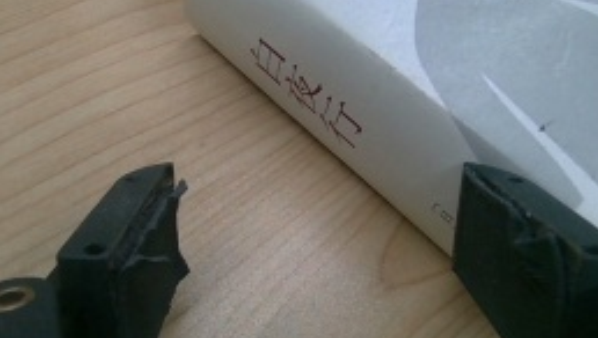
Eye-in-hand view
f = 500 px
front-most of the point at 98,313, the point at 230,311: point at 98,313
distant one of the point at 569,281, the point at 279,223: point at 279,223
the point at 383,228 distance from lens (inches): 5.2
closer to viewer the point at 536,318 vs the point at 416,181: point at 536,318
